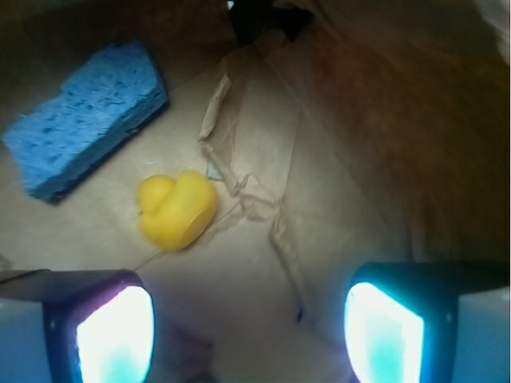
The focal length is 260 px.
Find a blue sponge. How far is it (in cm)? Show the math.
Pixel: (116, 92)
Endpoints: (22, 174), (152, 61)
Apparent size = √((152 − 22)² + (174 − 61)²) = 172 px
True size ≈ 6.5 cm
Depth = focal length × true size / apparent size = 260 × 6.5 / 172 = 9.8 cm
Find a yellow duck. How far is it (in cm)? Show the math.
Pixel: (178, 209)
Endpoints: (141, 214), (216, 206)
Apparent size = √((216 − 141)² + (214 − 206)²) = 75 px
True size ≈ 2.8 cm
Depth = focal length × true size / apparent size = 260 × 2.8 / 75 = 9.7 cm
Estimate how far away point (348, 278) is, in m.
0.122
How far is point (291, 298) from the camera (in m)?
0.117
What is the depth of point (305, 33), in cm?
11.0
